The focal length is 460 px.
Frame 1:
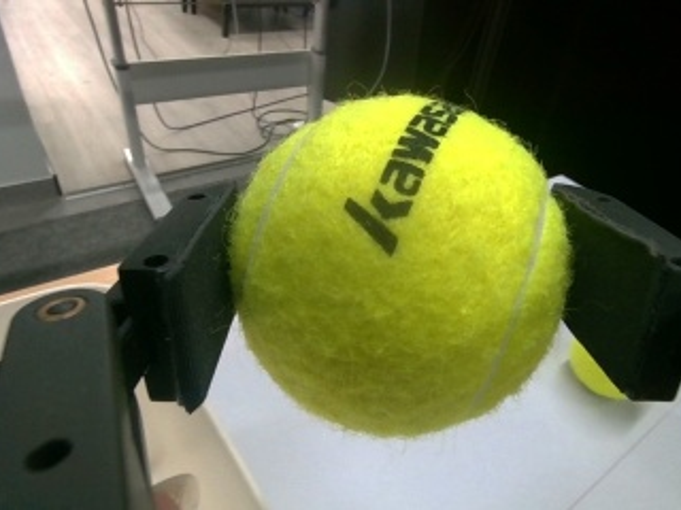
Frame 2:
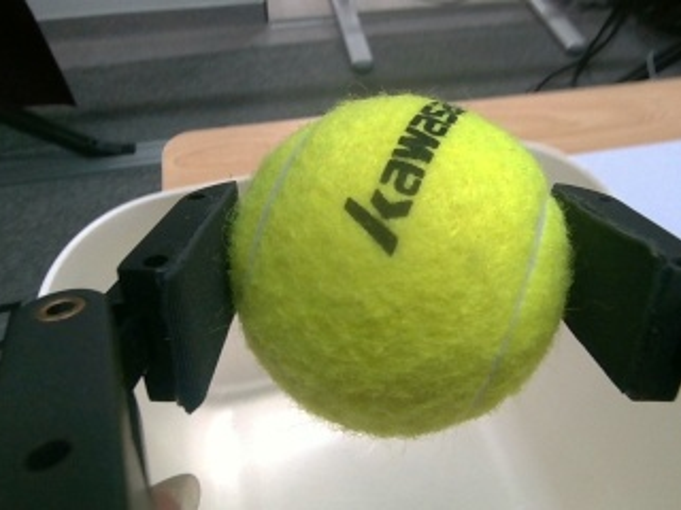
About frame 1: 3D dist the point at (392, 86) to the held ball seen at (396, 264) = 201.0 cm
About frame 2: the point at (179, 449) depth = 22.9 cm
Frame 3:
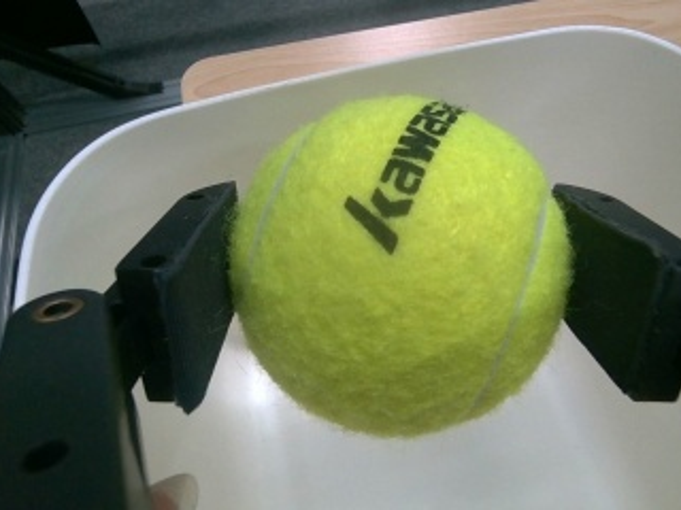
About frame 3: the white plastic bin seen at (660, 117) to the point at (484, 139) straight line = 8.4 cm
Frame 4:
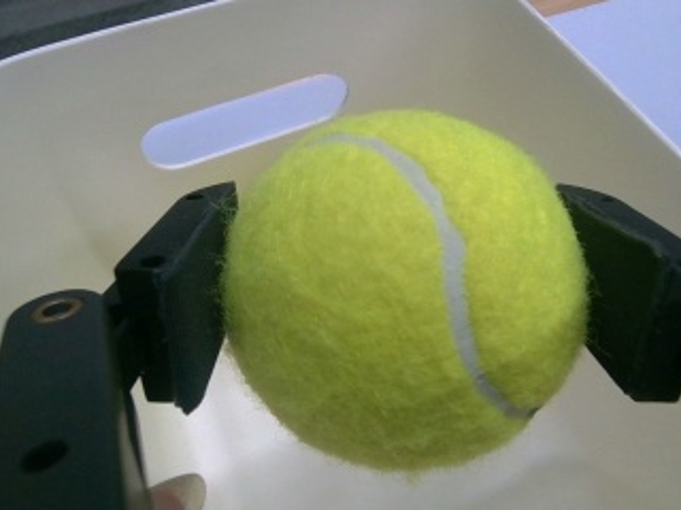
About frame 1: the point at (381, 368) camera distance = 8.1 cm
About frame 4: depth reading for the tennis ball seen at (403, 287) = 7.3 cm
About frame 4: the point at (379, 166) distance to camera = 7.9 cm
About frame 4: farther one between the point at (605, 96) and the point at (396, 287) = The point at (605, 96)
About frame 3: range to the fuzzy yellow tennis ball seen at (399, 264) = 7.5 cm
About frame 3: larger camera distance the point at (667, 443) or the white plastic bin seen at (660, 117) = The point at (667, 443)
